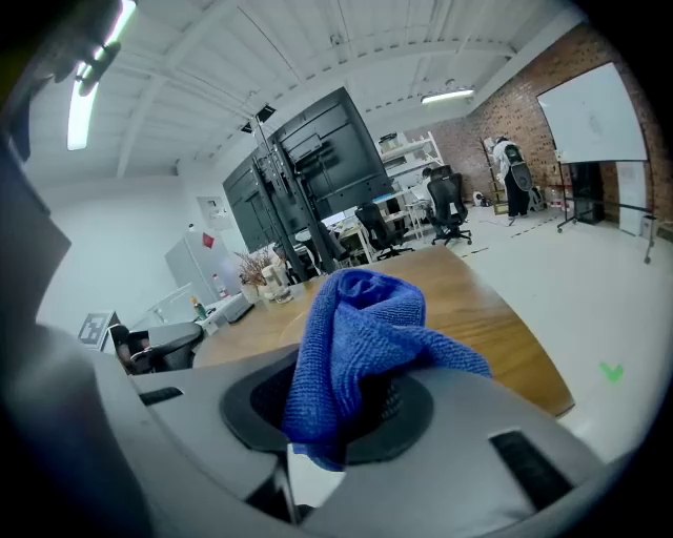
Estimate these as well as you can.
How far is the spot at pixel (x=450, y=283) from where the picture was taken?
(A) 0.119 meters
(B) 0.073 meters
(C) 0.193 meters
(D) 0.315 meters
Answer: (D) 0.315 meters
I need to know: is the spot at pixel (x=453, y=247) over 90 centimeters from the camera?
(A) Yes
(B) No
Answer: (A) Yes
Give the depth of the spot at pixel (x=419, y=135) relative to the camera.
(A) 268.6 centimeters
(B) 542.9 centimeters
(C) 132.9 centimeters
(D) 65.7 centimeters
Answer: (A) 268.6 centimeters
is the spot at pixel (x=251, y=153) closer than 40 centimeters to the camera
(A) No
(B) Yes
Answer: (A) No
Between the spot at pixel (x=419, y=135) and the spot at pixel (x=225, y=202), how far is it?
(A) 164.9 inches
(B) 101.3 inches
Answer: (A) 164.9 inches
